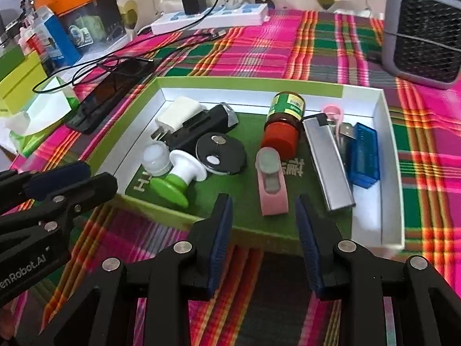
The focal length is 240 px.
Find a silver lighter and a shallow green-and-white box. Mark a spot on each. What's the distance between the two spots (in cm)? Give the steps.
Silver lighter: pixel (326, 162), depth ≈ 17.0 cm
Shallow green-and-white box: pixel (389, 131), depth ≈ 16.8 cm
Gap across the image ≈ 5.6 cm
Depth gap = 17.0 − 16.8 = 0.2 cm
Straight-line distance = √(gap across the image² + depth gap²) = √(5.6² + 0.2²) = 5.6 cm
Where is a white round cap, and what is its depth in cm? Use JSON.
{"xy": [157, 157], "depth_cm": 18.9}
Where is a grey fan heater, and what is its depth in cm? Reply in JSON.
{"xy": [426, 32], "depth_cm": 20.9}
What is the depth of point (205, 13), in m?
0.448
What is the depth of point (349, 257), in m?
0.071
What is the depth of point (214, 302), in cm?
12.6
